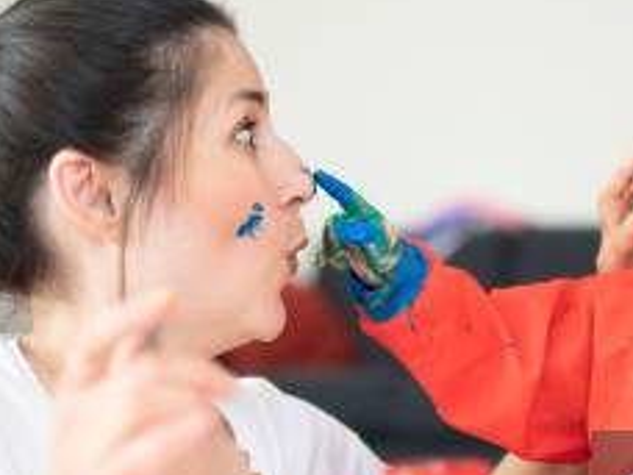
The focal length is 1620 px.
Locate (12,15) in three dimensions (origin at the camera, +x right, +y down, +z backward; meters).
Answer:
(-0.24, -0.18, -1.34)

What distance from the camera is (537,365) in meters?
1.46

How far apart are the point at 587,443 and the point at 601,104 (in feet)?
11.0

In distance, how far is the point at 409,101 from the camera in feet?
17.0

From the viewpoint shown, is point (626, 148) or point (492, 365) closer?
point (492, 365)

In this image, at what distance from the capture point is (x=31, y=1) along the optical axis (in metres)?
1.34

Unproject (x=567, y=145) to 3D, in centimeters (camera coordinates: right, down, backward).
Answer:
(75, -27, -481)

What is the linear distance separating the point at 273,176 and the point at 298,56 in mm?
4118

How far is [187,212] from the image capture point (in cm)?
127

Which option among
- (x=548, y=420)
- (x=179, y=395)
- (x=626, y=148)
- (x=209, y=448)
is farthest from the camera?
(x=626, y=148)

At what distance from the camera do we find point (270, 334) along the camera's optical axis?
129cm

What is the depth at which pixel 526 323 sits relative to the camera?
4.86ft

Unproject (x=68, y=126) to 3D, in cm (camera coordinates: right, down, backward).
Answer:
(-19, -9, -127)

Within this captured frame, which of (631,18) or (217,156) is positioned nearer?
(217,156)

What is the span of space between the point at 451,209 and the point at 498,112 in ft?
1.09

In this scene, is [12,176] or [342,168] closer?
[12,176]

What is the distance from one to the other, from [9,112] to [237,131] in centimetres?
18

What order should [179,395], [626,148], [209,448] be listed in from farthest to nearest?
[626,148], [209,448], [179,395]

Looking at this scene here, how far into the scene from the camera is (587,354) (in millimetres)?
1488

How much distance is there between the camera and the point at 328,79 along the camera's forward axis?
5325mm

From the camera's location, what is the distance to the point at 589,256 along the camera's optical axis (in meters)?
4.19

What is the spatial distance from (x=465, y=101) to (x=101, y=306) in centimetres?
385

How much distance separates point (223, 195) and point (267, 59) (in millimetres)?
4171
